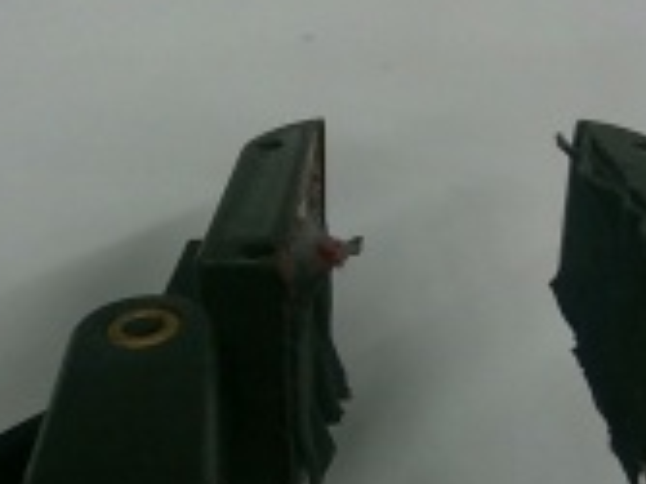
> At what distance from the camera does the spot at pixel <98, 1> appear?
~0.159 m
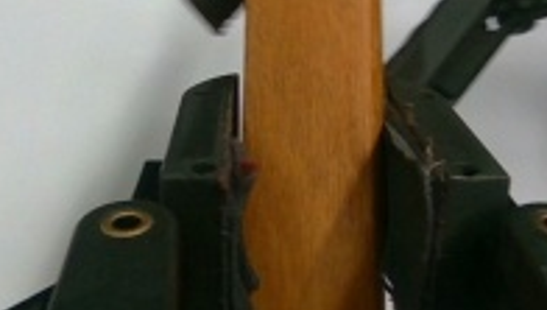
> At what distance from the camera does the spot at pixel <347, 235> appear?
~0.089 m
